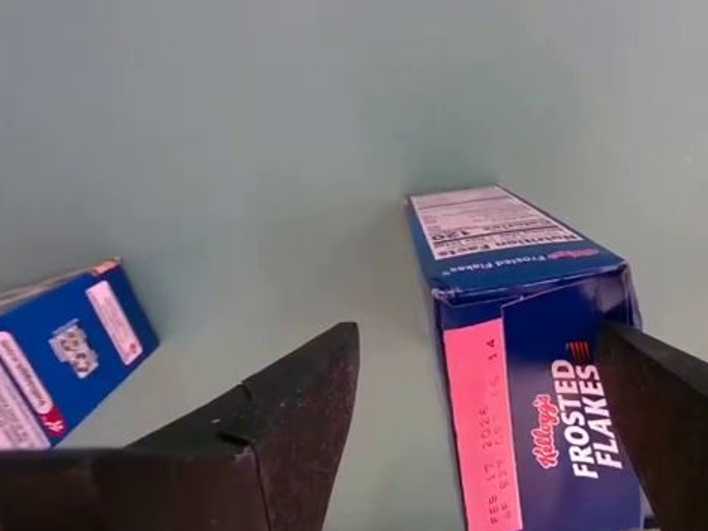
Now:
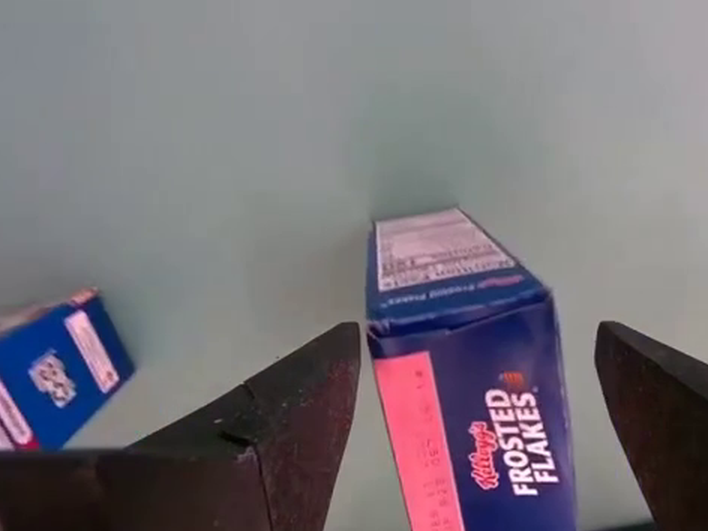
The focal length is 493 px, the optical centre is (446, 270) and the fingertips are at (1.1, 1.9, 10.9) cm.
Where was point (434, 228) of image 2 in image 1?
[477, 203]
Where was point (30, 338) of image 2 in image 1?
[51, 307]
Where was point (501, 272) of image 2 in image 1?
[570, 244]
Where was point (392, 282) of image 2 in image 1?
[447, 251]
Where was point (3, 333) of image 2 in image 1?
[23, 301]
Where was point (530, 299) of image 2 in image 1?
[607, 271]
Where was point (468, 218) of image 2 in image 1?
[512, 194]
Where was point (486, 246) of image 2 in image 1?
[543, 221]
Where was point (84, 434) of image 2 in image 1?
[107, 406]
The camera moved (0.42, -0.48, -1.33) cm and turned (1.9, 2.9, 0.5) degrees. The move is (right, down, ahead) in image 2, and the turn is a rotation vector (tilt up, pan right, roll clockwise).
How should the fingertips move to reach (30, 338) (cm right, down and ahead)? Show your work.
Same point in image 1: (51, 307)
Lens distortion: small
Corrected for the turn = (51, 307) rotated by (-1.9, -2.9, -0.5) degrees = (7, 329)
Disparity in x = 7 - 30 = -23 px
Pixels from centre = 7 - 446 = -439 px
Depth = (focal length * move right - pixels from centre * move ahead) / disparity = (493 * 0.42 - (-439) * (-1.33)) / (-23) = (207.06 - 583.87) / (-23) = -376.81 / (-23) = 16.4 cm
Right of the camera ~ -14.1 cm
Down from the camera ~ 2.3 cm
From the fingertips = (right, down, depth) - fingertips = (-14.1, 2.3, 16.4) - (1.1, 1.9, 10.9) = (-15.2, 0.4, 5.5) cm
If I closed now, would that point be between the fingertips? no
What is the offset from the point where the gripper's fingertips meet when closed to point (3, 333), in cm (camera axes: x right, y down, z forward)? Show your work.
Same point in image 1: (23, 301)
Lens distortion: small
Corrected for the turn = (23, 301) rotated by (-1.9, -2.9, -0.5) degrees = (-23, 323)
Disparity in x = -23 - 3 = -26 px
Pixels from centre = -23 - 446 = -469 px
Depth = (focal length * move right - pixels from centre * move ahead) / disparity = (493 * 0.42 - (-469) * (-1.33)) / (-26) = (207.06 - 623.77) / (-26) = -416.71 / (-26) = 16.0 cm
Right of the camera ~ -14.6 cm
Down from the camera ~ 2.1 cm
From the fingertips = (right, down, depth) - fingertips = (-14.6, 2.1, 16.0) - (1.1, 1.9, 10.9) = (-15.7, 0.2, 5.1) cm
If I closed now, would that point be between the fingertips? no
